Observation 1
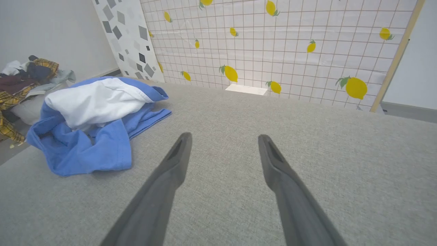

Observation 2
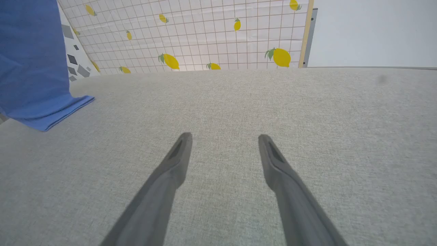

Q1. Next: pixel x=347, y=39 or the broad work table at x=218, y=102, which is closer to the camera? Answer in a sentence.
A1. It's the broad work table at x=218, y=102.

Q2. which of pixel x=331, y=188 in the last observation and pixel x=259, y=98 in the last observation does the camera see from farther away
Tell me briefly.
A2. pixel x=259, y=98 in the last observation

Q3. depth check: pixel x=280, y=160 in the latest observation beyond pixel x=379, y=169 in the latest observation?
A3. No.

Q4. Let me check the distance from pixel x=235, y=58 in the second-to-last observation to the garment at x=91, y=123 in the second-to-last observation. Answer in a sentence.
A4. It's about 77.8 centimeters.

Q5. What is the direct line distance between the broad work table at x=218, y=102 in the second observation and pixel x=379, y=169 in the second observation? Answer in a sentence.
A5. It comes to 19.7 centimeters.

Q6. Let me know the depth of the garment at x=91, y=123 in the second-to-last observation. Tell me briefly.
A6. About 27.3 centimeters from the camera.

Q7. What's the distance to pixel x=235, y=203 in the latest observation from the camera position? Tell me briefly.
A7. Roughly 14.1 centimeters.

